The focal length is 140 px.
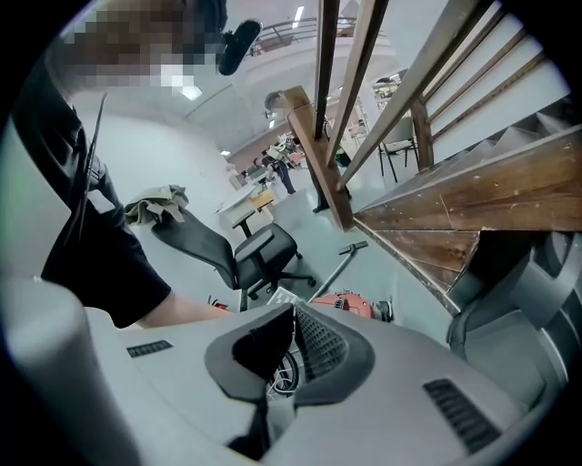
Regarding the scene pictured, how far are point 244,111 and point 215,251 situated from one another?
13.599 feet

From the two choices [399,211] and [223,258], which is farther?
[223,258]

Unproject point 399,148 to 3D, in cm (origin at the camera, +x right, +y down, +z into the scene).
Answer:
(138.8, -109.8, 133.2)

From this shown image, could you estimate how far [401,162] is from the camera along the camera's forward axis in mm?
1876

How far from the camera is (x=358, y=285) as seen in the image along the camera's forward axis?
0.91 meters

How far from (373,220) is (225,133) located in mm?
4710

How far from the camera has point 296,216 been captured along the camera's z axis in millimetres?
2224

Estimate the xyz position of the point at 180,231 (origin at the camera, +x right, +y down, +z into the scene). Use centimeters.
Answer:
(-67.0, -1.3, 69.3)

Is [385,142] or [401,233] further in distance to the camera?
[385,142]

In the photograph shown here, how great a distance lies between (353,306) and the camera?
43.9cm

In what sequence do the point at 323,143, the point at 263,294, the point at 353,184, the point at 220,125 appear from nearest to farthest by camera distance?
1. the point at 323,143
2. the point at 263,294
3. the point at 353,184
4. the point at 220,125

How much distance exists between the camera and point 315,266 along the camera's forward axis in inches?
49.32

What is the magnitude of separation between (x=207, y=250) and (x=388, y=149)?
2225mm

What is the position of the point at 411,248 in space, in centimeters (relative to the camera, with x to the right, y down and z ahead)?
(70.8, 8.4, 66.1)

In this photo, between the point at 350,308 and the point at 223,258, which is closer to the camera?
the point at 350,308

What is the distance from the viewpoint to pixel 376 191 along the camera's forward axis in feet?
5.46

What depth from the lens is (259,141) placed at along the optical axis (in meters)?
4.51

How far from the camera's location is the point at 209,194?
5.743 ft

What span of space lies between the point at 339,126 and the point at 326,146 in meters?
0.40

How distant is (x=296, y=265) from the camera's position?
1.39 meters

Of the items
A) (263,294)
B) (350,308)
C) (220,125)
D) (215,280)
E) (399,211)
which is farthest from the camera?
(220,125)

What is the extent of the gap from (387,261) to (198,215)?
1846 millimetres

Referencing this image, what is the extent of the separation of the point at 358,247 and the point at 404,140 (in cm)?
142.9
